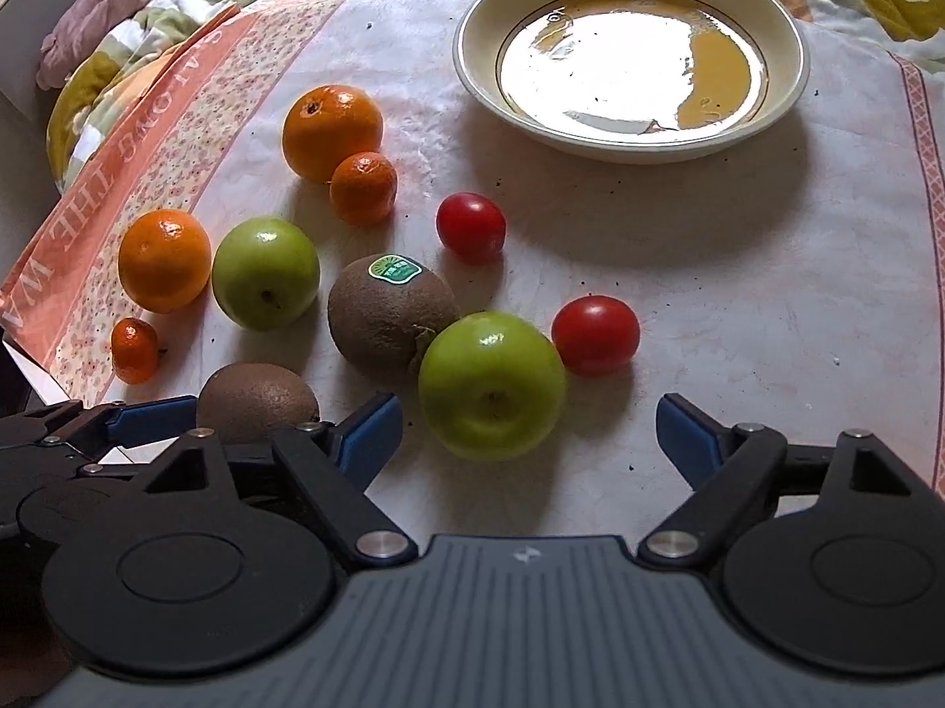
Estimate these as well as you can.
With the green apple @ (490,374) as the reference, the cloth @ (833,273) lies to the right in the picture.
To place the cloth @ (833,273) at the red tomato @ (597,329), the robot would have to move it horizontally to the left in the image.
